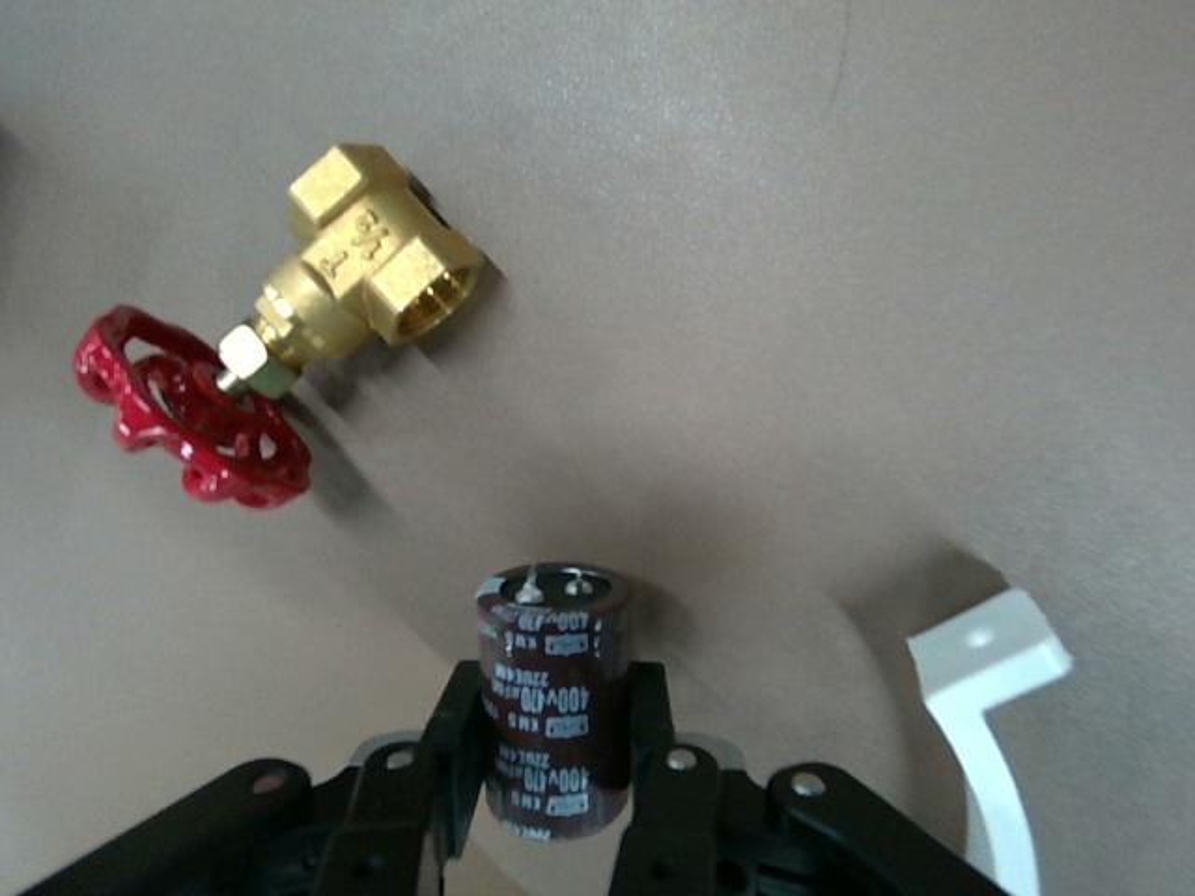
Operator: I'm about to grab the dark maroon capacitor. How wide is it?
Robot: 0.027 m
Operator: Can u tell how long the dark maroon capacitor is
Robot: 0.052 m
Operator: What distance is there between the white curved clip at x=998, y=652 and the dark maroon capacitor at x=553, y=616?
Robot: 0.080 m
